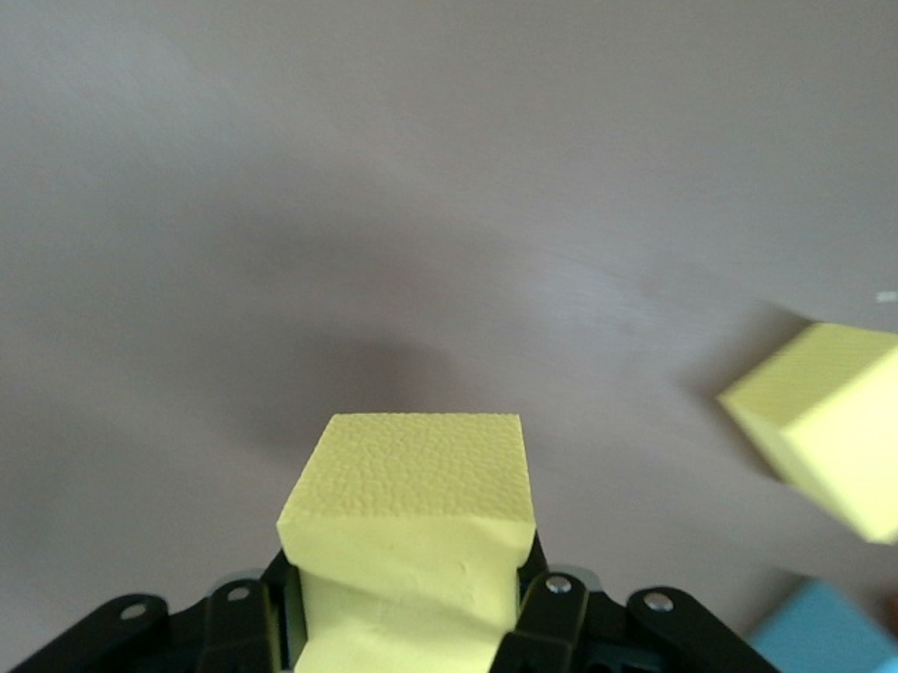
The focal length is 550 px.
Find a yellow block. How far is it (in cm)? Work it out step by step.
Pixel: (407, 526)
Edges: (282, 543), (531, 543)
Apparent size = 531 - 282 = 249 px
True size ~ 5.6 cm
Depth = focal length * true size / apparent size = 550 * 5.6 / 249 = 12.4 cm
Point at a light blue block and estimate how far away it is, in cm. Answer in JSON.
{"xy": [818, 634], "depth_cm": 25.8}
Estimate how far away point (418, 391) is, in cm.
27.8
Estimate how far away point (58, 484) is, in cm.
29.3
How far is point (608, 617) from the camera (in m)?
0.110
